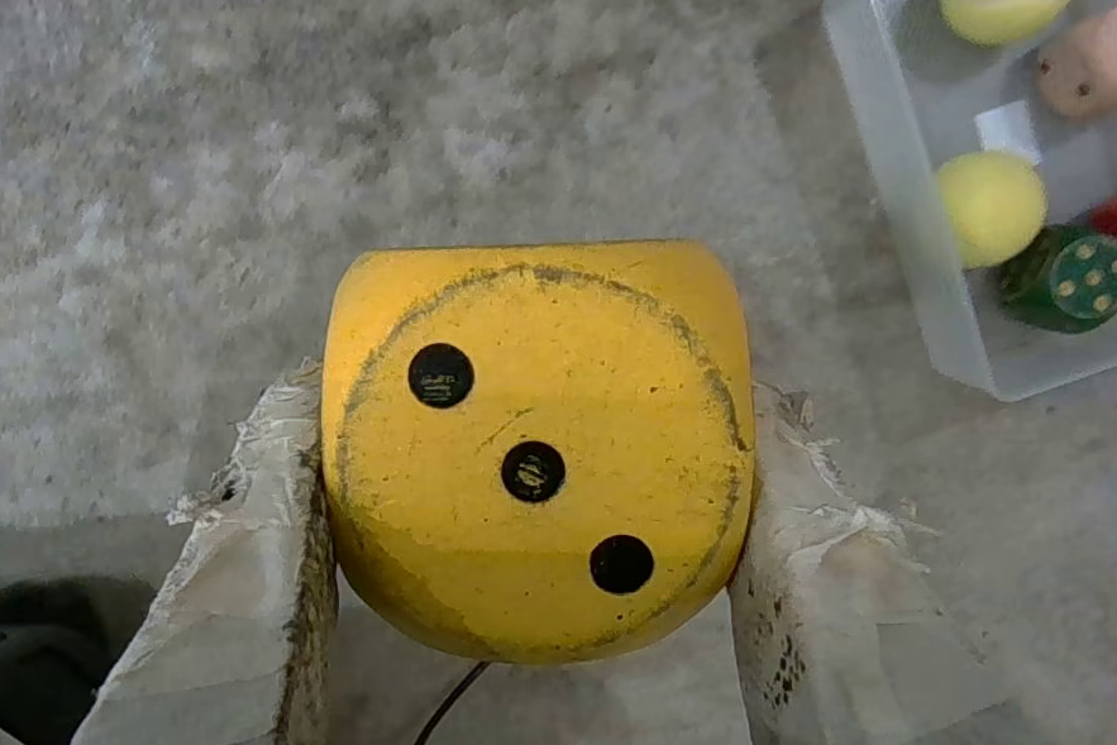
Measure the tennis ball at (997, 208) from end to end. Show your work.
Actual size ~ 5.9 cm
Endpoints: (980, 152), (1013, 256)
Size in pixels = sqrt((1013 - 980)**2 + (256 - 152)**2) = 109 px
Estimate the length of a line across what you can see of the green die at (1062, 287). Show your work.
Actual size ~ 5.7 cm
Endpoints: (1047, 329), (1084, 228)
Size in pixels = sqrt((1084 - 1047)**2 + (329 - 228)**2) = 108 px
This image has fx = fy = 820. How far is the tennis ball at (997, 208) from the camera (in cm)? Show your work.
Depth = focal length * actual size / size in pixels = 820 * 5.9 / 109 = 44.4 cm
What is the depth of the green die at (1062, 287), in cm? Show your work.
Depth = focal length * actual size / size in pixels = 820 * 5.7 / 108 = 43.3 cm
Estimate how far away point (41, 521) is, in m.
0.555
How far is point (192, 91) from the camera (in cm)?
51.2
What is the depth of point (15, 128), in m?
0.522
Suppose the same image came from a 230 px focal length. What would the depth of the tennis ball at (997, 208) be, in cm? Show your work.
Depth = focal length * actual size / size in pixels = 230 * 5.9 / 109 = 12.4 cm
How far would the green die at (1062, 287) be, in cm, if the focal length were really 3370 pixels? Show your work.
Depth = focal length * actual size / size in pixels = 3370 * 5.7 / 108 = 177.9 cm
